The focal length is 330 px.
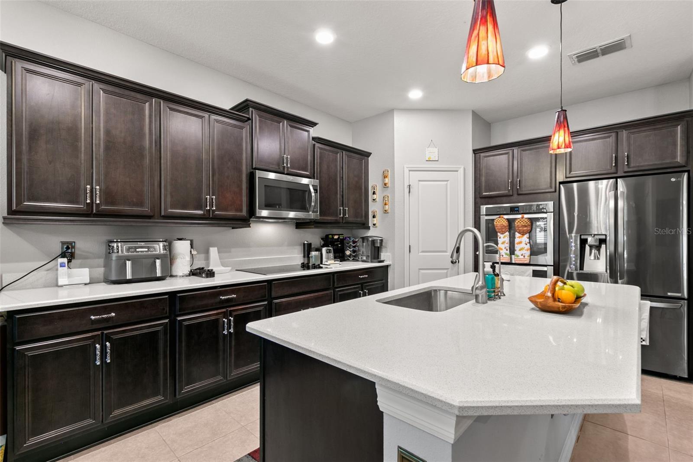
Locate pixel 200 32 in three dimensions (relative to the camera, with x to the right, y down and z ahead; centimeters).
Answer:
(-112, -152, 252)

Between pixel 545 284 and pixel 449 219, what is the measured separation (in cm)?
201

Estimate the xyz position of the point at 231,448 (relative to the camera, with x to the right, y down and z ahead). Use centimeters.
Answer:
(-68, 128, 194)

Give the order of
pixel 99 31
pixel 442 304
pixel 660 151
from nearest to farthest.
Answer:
pixel 442 304, pixel 99 31, pixel 660 151

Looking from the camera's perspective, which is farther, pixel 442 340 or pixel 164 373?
pixel 164 373

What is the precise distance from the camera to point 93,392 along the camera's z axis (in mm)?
1906

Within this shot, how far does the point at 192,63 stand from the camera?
2.96 metres

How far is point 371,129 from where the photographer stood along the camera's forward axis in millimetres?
4414

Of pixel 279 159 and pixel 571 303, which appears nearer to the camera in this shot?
pixel 571 303

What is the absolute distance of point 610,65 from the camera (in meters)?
3.00

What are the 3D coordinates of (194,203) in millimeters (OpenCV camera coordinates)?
(-1218, -221, 2639)

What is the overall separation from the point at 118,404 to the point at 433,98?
3.93m

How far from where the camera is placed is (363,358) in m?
0.91

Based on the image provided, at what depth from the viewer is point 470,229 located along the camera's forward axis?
1661 millimetres

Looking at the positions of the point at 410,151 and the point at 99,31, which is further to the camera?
the point at 410,151

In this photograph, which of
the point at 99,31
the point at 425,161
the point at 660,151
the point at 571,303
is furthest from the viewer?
the point at 425,161

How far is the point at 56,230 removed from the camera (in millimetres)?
2227

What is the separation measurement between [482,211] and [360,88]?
2.06 metres

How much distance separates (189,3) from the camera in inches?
86.6

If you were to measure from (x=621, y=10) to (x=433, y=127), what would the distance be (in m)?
2.06

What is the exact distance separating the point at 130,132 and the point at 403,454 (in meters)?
2.55

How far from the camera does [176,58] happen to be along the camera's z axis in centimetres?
286

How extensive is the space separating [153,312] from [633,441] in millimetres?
3122
